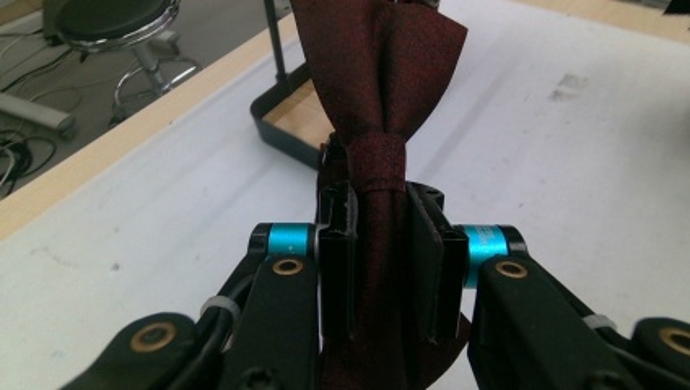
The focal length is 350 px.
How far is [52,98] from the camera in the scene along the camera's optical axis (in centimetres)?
143.0

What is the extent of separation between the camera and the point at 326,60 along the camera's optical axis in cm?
9.5

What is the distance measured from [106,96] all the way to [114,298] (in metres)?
1.508

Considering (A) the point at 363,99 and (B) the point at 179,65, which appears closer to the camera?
(A) the point at 363,99

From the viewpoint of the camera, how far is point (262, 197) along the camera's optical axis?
28.2 centimetres

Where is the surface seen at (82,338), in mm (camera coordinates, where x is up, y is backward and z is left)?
(-91, -222, 167)

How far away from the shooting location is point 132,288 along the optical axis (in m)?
0.241

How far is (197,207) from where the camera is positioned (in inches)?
10.99

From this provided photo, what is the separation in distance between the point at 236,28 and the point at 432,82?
182.2 cm

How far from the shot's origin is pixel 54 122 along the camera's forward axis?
1247 millimetres

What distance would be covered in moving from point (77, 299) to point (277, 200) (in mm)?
151

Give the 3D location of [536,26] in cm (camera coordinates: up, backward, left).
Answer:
(19.8, -41.2, -22.4)

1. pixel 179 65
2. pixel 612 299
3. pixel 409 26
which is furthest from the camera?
pixel 179 65

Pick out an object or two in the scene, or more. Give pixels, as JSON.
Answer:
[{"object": "bow tie", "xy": [378, 98]}]

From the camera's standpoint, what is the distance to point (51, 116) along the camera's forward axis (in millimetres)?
1266

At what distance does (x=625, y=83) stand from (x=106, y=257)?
48.5 cm

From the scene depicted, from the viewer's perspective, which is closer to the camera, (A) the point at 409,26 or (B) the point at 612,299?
(A) the point at 409,26

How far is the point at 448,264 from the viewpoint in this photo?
0.070m
